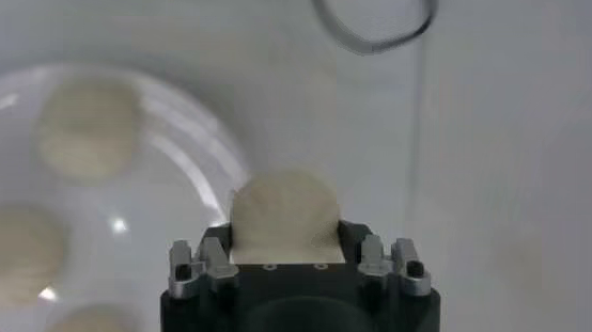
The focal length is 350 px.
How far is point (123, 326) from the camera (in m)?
0.328
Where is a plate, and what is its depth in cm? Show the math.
Pixel: (155, 206)
Endpoints: (87, 64), (87, 304)
Size in pixels = 304 − 64 = 240 px
Physical size ≈ 21.9 cm
Distance = focal length × physical size / size in pixels = 350 × 21.9 / 240 = 31.9 cm
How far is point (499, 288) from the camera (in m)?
0.490
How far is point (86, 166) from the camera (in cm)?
31.5
